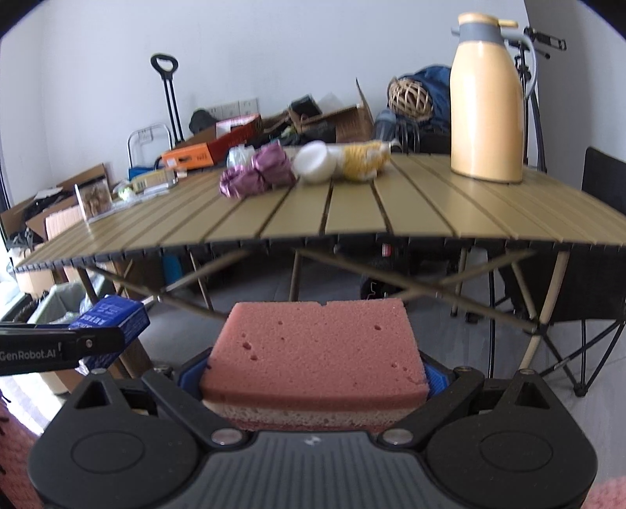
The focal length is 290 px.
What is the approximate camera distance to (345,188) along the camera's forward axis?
0.395 metres

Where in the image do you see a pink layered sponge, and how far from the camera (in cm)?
(313, 352), 11.8 cm

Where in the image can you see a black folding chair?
(594, 274)

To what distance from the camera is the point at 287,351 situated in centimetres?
12.0

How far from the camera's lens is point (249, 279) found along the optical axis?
1211 mm

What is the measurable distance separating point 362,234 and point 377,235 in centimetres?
1.2

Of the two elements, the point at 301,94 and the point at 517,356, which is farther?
the point at 301,94

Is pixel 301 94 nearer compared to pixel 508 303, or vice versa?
pixel 508 303

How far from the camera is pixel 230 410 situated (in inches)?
3.96

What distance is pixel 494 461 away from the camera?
0.137 feet

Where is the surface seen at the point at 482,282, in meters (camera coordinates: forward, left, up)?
(1.010, -0.662, 0.000)

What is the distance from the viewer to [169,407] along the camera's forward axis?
0.066 metres

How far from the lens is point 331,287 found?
3.587ft

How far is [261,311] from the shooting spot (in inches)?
5.74

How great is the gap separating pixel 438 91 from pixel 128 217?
1.098 metres

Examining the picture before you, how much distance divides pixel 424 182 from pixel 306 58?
104.9 centimetres

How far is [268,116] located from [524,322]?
49.92 inches

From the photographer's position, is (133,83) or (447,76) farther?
(133,83)

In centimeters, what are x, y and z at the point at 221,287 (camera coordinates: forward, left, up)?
(117.6, 38.7, -2.1)
